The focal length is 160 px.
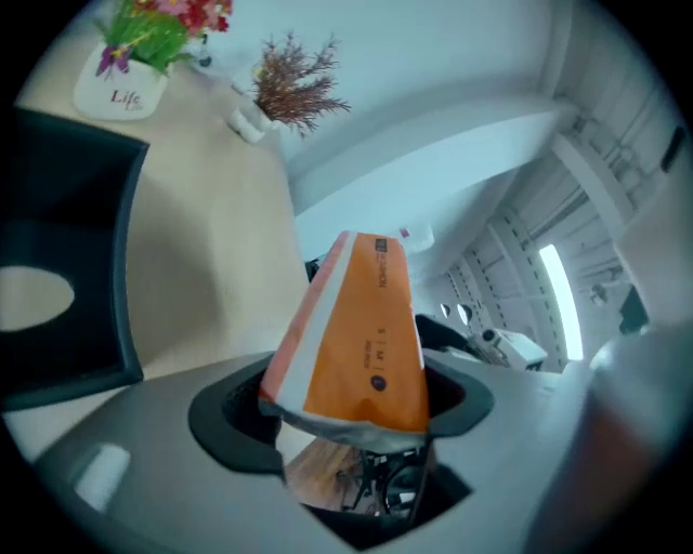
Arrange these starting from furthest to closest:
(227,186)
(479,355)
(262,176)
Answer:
(262,176), (227,186), (479,355)

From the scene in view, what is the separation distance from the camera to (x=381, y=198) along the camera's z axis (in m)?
0.919

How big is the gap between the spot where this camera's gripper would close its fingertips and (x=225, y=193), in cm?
28.0

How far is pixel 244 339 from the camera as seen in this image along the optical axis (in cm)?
15.6

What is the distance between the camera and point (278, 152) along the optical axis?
0.445 metres

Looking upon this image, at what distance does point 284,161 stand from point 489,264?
4038 millimetres

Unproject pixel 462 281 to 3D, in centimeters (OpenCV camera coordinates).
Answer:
(298.3, 21.2, 365.4)

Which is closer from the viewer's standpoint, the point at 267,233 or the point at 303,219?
the point at 267,233

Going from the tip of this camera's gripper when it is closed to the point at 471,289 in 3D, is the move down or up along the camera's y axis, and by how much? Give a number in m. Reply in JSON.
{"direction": "down", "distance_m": 0.340}

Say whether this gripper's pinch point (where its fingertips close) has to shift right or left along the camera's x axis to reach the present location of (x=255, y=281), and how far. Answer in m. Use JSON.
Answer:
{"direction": "left", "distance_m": 0.132}

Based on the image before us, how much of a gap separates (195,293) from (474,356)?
33.5 cm

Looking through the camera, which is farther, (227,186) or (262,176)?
(262,176)

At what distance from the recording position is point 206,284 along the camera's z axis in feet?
0.460

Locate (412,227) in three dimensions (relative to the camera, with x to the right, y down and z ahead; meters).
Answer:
(0.594, -0.416, 1.387)

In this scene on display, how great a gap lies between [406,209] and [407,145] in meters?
0.462

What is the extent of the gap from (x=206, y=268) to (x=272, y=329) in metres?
0.109

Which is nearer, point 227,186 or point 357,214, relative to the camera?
point 227,186

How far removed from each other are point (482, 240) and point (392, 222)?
2962 mm

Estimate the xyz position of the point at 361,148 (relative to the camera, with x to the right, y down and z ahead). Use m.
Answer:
(0.081, -0.685, 0.762)

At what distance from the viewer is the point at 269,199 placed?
30.7 centimetres

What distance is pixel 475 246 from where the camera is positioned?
302.5 cm

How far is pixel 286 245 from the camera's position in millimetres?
306

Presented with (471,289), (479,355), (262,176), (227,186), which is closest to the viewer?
(479,355)

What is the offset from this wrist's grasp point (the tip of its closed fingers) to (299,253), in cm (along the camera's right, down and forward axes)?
(-10.8, -9.6, 22.6)

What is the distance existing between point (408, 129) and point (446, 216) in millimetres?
1442

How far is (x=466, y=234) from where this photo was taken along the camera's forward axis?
97.89 inches

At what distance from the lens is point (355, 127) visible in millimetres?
683
